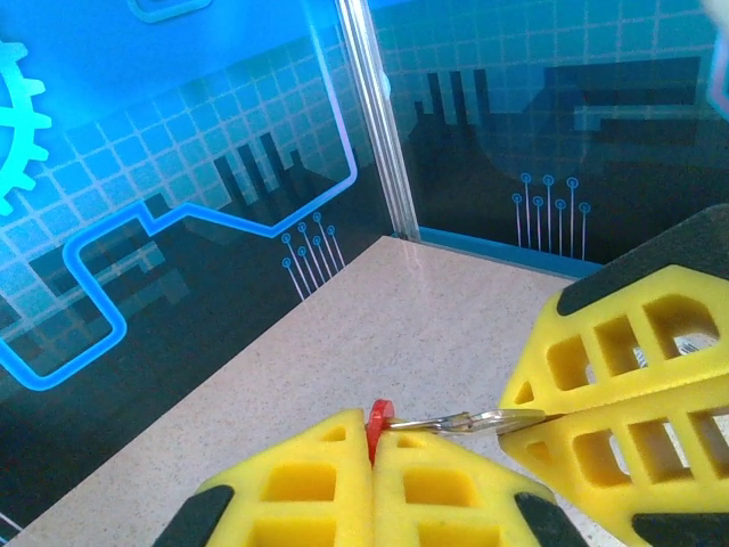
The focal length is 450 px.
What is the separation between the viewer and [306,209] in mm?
781

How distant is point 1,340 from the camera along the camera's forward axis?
511 mm

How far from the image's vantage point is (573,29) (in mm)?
536

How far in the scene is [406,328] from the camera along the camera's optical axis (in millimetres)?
685

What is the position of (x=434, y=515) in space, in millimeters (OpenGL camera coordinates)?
(9, -32, -58)

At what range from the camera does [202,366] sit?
2.296 ft

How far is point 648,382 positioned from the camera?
0.260ft

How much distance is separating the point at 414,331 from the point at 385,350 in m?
0.054

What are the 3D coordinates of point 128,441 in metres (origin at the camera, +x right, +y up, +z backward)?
(-0.345, -0.246, -0.641)

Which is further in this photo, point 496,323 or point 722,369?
point 496,323

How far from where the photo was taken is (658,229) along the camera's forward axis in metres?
0.605

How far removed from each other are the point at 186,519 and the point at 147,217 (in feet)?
2.012

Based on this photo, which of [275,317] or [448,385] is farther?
[275,317]

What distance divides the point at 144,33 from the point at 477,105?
472mm

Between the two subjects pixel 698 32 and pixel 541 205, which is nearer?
pixel 698 32

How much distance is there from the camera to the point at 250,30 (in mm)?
628

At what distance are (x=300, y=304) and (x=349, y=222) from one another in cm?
18.5

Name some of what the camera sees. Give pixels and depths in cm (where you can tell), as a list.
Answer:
- keyring (378, 419)
- key (484, 423): 9.7 cm
